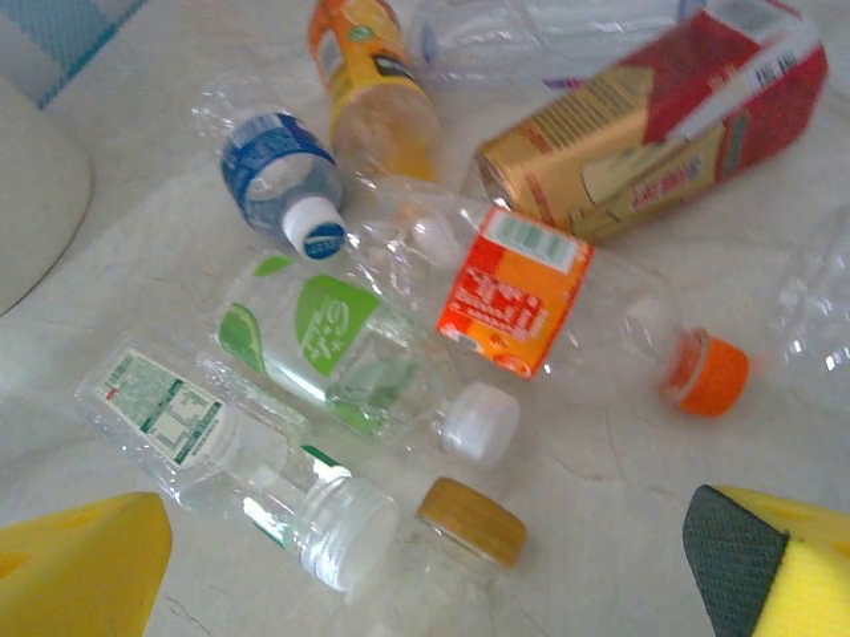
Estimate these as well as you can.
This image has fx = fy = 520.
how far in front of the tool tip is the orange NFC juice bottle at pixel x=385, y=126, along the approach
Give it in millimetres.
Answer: 228 millimetres.
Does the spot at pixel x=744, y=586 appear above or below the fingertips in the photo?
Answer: Below.
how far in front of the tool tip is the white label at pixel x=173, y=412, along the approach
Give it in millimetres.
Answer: 117 millimetres.
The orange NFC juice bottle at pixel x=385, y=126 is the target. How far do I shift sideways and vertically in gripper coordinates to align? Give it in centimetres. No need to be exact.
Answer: Left 2 centimetres / up 4 centimetres.
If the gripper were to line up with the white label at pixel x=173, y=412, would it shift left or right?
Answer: Left.
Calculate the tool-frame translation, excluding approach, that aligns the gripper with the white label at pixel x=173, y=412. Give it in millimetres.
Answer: Left 109 millimetres / down 64 millimetres.
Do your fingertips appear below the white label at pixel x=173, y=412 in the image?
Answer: Yes.
